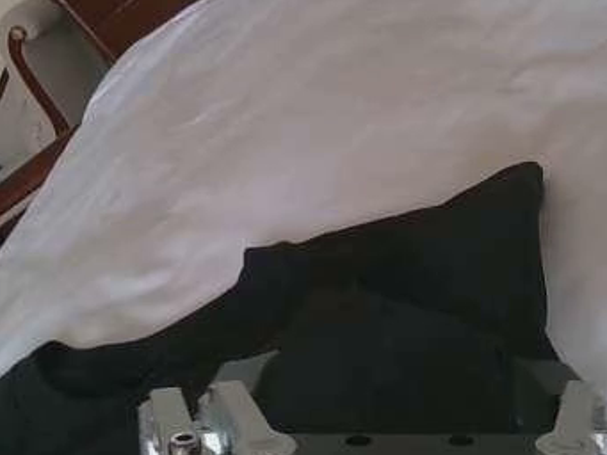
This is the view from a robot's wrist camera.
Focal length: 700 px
Depth estimate for the surface at (292,59), please. Tell me briefly. Around 26.9 inches.
Depth estimate for the surface at (575,102), please. Tell me briefly. Around 13.6 inches.
Depth estimate for the surface at (582,16), please. Tell me briefly. Around 15.5 inches.
